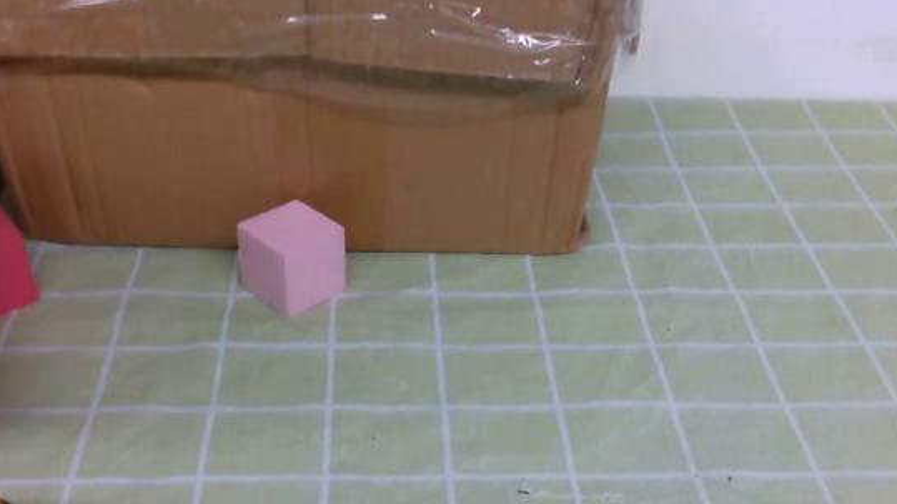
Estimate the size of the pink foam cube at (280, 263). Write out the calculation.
Real size ~ 5.8 cm
Opposite edges: (241, 280), (344, 237)
Size in the image = sqrt((344 - 241)**2 + (280 - 237)**2) = 112 px
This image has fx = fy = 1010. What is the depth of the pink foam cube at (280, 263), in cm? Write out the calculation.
Distance from the camera = focal length * real size / size in the image = 1010 * 5.8 / 112 = 52.3 cm
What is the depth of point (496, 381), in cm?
48.6
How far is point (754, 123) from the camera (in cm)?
70.7
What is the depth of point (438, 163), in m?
0.521
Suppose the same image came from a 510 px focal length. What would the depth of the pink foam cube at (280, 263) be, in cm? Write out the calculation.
Distance from the camera = focal length * real size / size in the image = 510 * 5.8 / 112 = 26.4 cm
